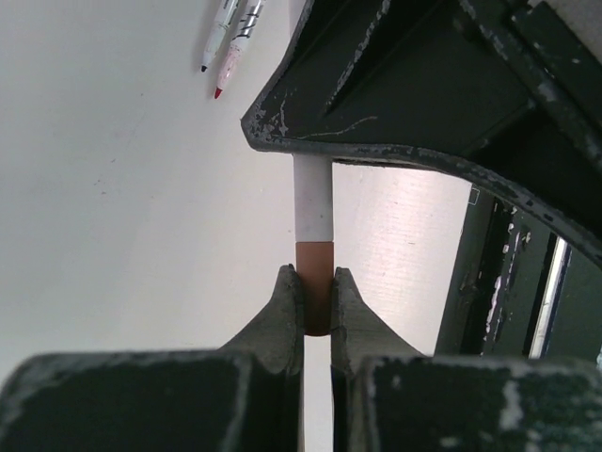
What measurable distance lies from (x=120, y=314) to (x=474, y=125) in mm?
268

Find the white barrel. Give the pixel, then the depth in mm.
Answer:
(312, 199), 129 mm

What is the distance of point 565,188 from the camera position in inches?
2.60

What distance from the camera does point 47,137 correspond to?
26.3 cm

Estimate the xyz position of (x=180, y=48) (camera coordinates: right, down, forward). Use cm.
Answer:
(-7.8, -11.6, 26.8)

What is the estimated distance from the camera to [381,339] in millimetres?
81

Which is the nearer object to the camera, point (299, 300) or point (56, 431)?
point (56, 431)

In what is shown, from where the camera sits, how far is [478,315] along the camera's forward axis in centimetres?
32.7

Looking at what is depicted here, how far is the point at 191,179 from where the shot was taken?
278 mm

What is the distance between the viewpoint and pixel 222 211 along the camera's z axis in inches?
11.16

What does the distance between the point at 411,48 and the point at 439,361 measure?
0.266 ft

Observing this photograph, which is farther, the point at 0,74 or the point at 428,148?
the point at 0,74

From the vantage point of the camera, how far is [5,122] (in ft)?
0.847

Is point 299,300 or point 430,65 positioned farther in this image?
point 299,300

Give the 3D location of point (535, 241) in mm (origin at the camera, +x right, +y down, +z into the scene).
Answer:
(195, 13, 322)

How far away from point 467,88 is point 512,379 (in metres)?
0.067

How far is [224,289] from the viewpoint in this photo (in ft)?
0.950

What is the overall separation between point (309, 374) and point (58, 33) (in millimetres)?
281
